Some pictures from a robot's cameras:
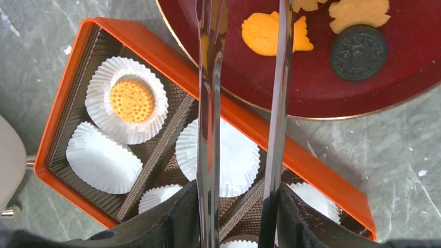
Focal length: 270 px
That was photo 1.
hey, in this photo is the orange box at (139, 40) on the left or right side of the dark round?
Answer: left
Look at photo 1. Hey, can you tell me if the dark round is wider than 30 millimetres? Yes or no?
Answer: yes
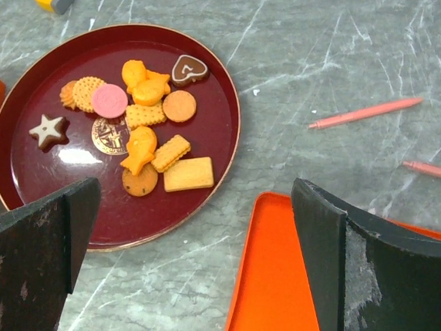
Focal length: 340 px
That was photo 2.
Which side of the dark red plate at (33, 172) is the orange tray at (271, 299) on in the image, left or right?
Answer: right
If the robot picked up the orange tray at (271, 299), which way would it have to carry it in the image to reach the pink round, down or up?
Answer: up
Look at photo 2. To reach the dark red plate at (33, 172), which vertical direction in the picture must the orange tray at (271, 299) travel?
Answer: up
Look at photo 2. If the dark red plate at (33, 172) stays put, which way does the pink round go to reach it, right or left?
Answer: left
